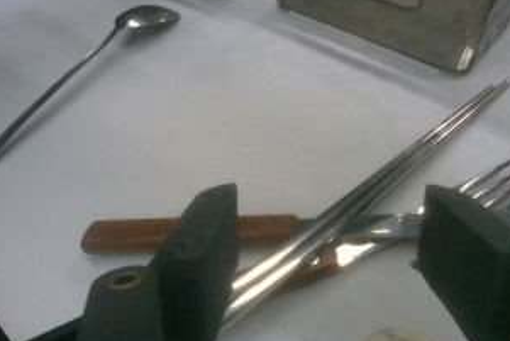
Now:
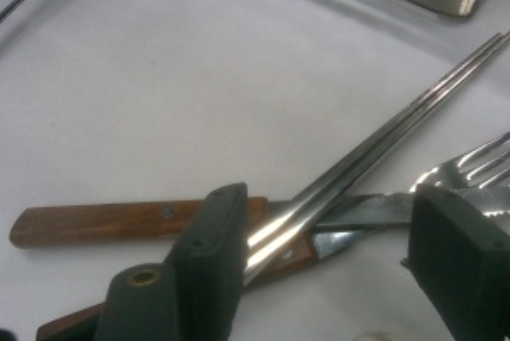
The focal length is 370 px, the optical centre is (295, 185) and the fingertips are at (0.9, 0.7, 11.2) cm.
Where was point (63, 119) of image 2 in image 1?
[123, 150]
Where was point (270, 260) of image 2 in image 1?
[299, 266]
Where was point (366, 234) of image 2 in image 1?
[382, 246]
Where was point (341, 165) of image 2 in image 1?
[358, 190]
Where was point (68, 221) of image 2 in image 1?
[130, 231]
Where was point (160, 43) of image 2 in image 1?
[204, 90]
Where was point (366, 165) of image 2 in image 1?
[380, 189]
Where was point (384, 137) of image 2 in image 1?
[395, 168]
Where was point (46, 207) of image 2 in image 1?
[111, 220]
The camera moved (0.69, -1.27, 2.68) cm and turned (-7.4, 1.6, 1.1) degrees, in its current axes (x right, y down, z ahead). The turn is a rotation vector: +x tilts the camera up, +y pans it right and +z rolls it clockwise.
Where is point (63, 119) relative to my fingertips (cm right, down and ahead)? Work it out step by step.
Match in image 1: (123, 150)
Lens distortion: small
With the camera's turn undone = (123, 150) rotated by (7.4, -1.6, -1.1) degrees = (105, 104)
Disparity in x = 105 - 63 = 42 px
Pixels from centre = 105 - 295 = -190 px
Depth = (focal length · move right - pixels from centre · move ahead) / disparity = (370 · 0.69 - (-190) · 2.68) / 42 = (255.3 - (-509.2)) / 42 = 764.5 / 42 = 18.2 cm
Right of the camera ≈ -11.6 cm
Down from the camera ≈ -3.3 cm
From the fingertips = (right, down, depth) - fingertips = (-11.6, -3.3, 18.2) - (0.9, 0.7, 11.2) = (-12.5, -4.0, 7.0) cm
Between the fingers? no
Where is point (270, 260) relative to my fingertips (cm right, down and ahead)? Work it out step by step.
Match in image 1: (299, 266)
Lens distortion: small
With the camera's turn undone = (299, 266) rotated by (7.4, -1.6, -1.1) degrees = (290, 217)
Disparity in y = 217 - 260 = -43 px
Pixels from centre = 217 - 185 = 32 px
Depth = (focal length · move down - pixels from centre · move ahead) / disparity = (370 · (-1.27) - 32 · 2.68) / (-43) = (-469.9 - 85.76) / (-43) = -555.66 / (-43) = 12.9 cm
Right of the camera = (x - centre x) · depth / focal length = (270 - 295) · 12.9 / 370 = -0.9 cm
Down from the camera = (y - centre y) · depth / focal length = (260 - 185) · 12.9 / 370 = 2.6 cm
From the fingertips = (right, down, depth) - fingertips = (-0.9, 2.6, 12.9) - (0.9, 0.7, 11.2) = (-1.8, 1.9, 1.7) cm
Between the fingers? no
